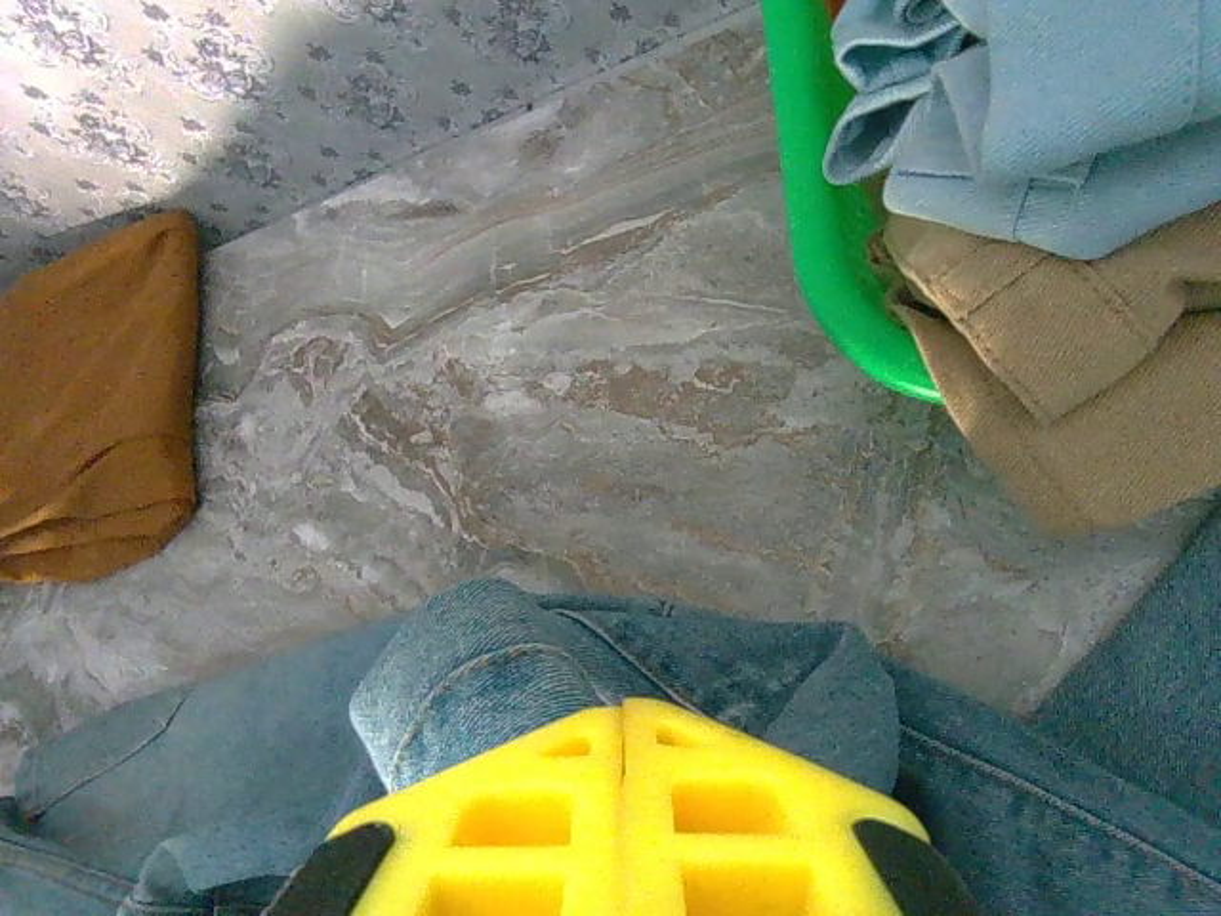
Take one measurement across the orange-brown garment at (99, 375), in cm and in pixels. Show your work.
True size: about 26.0 cm
Edges: (99, 241), (99, 577)
Apparent size = 577 - 241 = 336 px
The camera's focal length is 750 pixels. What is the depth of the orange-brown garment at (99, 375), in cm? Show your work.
Distance from the camera = focal length * true size / apparent size = 750 * 26.0 / 336 = 58.0 cm
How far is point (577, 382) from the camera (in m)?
0.402
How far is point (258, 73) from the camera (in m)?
0.460
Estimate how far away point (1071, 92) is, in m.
0.155
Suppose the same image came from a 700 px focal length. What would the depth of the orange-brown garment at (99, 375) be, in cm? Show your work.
Distance from the camera = focal length * true size / apparent size = 700 * 26.0 / 336 = 54.2 cm
